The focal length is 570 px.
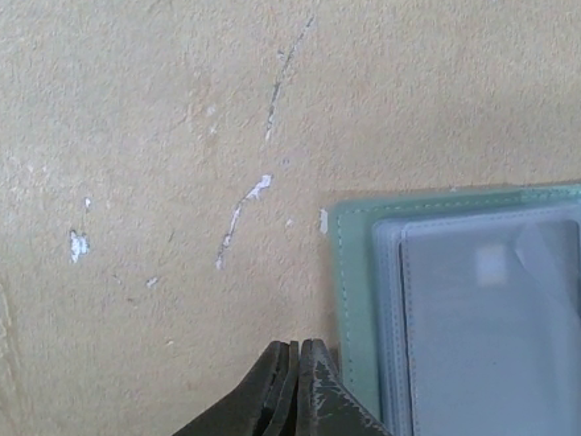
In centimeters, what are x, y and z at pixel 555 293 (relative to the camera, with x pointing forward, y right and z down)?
(16.2, 7.9, 2.3)

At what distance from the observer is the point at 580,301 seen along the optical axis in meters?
0.162

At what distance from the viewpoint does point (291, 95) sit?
16.4cm

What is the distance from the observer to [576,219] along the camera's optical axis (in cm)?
16.4

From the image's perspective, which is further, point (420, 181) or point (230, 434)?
point (420, 181)

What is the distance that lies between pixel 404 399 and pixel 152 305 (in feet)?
0.261

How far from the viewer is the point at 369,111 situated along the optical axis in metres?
0.164

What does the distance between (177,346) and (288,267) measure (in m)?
0.040

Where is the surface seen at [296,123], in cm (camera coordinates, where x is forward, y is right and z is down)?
(16.4, 0.2, -2.7)

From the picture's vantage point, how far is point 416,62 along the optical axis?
0.164 m

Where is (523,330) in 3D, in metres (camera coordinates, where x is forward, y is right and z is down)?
(0.162, 0.070, 0.034)

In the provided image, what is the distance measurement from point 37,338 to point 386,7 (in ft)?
0.451

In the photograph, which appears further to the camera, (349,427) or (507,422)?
(507,422)

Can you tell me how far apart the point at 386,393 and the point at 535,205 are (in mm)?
72

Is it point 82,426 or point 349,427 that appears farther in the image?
point 82,426

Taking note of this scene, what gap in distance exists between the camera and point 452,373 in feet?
0.540

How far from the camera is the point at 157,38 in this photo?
6.38 inches

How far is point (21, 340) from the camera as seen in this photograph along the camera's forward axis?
0.544 feet

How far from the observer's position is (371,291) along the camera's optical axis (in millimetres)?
166

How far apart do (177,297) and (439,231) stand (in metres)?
0.079
